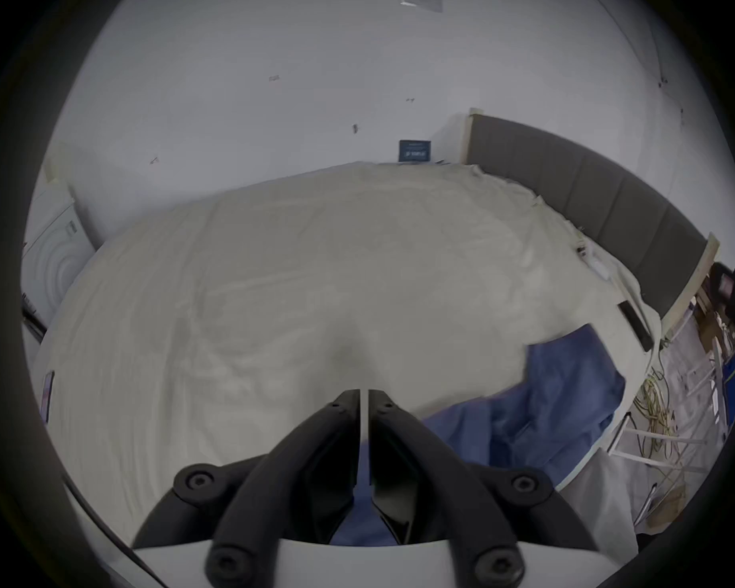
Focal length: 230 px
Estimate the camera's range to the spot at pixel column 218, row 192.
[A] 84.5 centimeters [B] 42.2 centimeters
A
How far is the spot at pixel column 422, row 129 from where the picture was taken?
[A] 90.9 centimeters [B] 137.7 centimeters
A
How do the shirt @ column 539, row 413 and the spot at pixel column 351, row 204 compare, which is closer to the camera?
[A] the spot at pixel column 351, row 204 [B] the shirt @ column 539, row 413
B
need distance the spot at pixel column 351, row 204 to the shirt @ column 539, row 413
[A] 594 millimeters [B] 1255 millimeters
A
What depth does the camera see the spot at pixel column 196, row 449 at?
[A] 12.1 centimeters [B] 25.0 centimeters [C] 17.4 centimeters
C
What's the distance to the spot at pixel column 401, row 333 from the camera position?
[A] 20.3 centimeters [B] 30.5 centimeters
B
